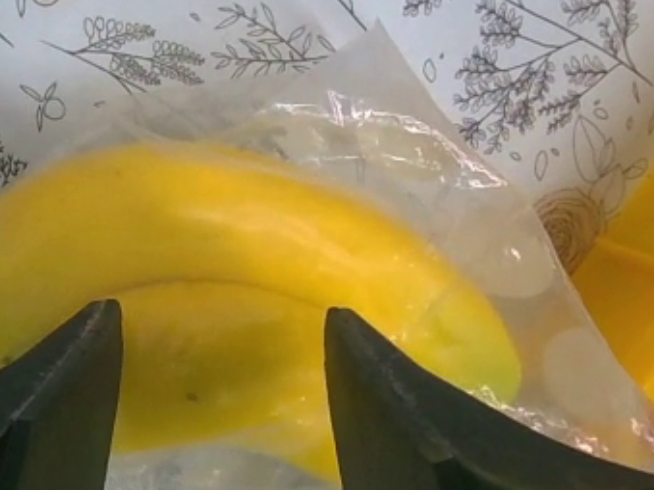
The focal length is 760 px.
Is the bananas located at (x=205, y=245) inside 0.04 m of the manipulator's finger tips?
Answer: Yes.
